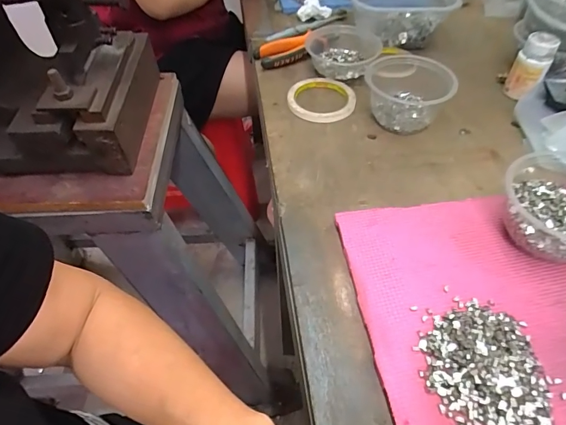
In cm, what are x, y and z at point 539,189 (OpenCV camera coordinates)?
(26.3, -2.4, 39.2)

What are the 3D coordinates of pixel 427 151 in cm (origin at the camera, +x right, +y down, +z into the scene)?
(18.6, -7.8, 49.8)

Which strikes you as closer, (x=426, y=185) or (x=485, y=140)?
(x=426, y=185)

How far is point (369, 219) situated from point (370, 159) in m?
0.108

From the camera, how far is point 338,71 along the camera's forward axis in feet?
1.871

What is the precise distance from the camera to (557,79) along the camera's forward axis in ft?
1.871

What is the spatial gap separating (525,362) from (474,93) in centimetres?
41.7

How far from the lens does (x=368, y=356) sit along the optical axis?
33.6 centimetres

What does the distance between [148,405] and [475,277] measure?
0.305m

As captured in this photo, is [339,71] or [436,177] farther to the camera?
[339,71]

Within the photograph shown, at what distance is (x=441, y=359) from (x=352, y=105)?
358 millimetres

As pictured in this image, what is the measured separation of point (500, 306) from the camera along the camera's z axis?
0.349 meters

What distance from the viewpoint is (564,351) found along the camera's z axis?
322mm

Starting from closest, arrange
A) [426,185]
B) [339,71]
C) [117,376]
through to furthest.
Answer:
1. [117,376]
2. [426,185]
3. [339,71]

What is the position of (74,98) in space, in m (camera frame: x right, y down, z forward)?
(-0.245, -0.135, 0.470)

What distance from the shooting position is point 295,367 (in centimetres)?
101.7

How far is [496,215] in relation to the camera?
1.351 ft

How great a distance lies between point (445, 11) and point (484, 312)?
471 mm

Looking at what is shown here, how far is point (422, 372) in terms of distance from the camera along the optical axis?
12.32 inches

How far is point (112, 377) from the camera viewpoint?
302 millimetres

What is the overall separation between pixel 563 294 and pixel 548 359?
0.072 metres

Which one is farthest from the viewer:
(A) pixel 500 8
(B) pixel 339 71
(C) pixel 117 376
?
(A) pixel 500 8

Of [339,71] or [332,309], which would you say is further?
[339,71]
